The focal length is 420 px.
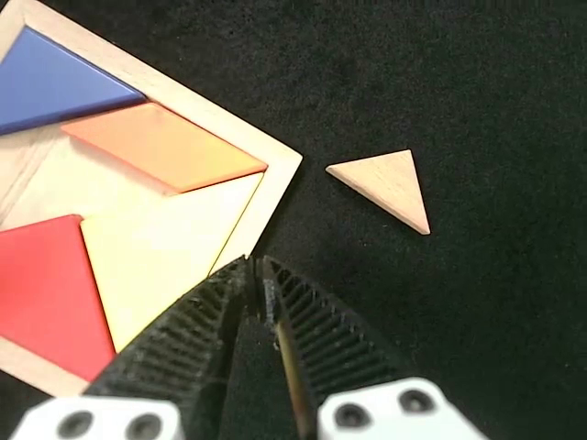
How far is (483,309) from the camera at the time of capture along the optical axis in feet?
0.58

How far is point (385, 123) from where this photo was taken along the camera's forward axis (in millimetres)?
176

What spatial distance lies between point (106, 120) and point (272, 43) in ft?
0.24

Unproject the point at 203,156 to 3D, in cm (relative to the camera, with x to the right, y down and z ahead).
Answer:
(-3.3, -2.2, 16.1)

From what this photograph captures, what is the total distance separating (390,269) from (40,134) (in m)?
0.15

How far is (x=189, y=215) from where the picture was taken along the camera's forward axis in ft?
0.53

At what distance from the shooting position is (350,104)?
17.5 cm

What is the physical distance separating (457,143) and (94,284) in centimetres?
15.7

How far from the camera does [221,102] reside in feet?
0.55

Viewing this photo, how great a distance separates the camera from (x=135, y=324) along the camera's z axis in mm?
157

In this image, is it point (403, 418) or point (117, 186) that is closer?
point (403, 418)

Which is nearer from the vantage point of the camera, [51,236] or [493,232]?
[51,236]

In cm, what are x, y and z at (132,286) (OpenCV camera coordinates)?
(-5.9, 2.7, 15.8)

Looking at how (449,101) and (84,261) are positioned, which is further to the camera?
(449,101)

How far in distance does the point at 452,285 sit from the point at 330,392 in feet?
0.37

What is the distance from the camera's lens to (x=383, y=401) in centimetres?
7.8

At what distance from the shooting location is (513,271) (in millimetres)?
179

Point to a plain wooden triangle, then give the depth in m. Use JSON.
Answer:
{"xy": [385, 183], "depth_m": 0.168}
